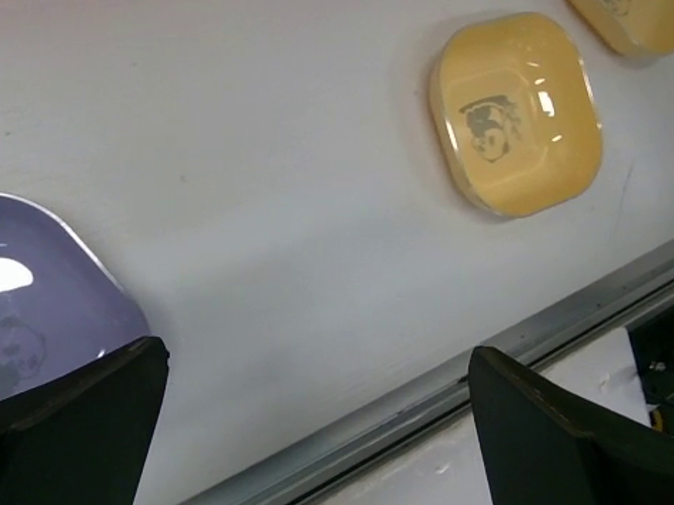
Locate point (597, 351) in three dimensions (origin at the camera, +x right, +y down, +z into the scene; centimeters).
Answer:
(22.2, 8.5, 47.2)

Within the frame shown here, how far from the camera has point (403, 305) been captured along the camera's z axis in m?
0.405

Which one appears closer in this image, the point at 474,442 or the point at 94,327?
the point at 94,327

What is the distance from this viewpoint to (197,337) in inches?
13.54

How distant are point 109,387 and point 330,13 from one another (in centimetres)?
34.7

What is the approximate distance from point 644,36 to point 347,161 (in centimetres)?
33.2

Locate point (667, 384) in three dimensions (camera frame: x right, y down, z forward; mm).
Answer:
(300, 120, 497)

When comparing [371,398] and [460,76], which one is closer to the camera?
[371,398]

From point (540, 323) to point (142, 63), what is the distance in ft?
1.155

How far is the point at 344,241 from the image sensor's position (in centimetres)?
38.9

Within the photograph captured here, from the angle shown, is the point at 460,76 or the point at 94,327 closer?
the point at 94,327

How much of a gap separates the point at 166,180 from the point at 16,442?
27.9cm

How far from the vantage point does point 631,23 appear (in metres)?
0.522

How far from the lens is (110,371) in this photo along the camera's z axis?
115mm

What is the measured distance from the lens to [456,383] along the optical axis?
0.421 metres

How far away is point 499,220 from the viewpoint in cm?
44.7

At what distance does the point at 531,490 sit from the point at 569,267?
411 mm

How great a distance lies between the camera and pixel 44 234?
11.71 inches

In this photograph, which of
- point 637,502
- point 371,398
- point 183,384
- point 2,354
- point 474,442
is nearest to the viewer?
point 637,502

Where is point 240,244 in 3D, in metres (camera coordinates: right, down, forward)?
(-0.061, -0.005, 0.359)

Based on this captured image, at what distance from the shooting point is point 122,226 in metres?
0.331

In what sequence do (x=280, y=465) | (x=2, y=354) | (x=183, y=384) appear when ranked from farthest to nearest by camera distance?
(x=280, y=465) → (x=183, y=384) → (x=2, y=354)
